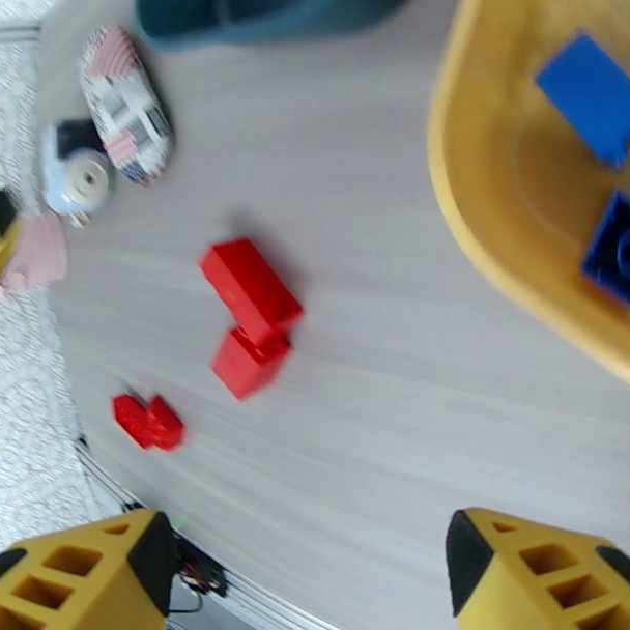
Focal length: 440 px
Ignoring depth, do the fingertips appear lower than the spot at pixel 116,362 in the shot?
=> yes
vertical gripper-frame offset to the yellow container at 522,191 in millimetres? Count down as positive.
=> -57
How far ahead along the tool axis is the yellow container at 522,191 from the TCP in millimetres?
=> 113
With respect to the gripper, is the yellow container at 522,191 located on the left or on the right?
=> right
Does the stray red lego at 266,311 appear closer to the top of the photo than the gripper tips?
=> yes
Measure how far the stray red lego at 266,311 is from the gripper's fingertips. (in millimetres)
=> 168
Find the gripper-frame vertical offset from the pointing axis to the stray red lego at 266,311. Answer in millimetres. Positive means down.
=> 24
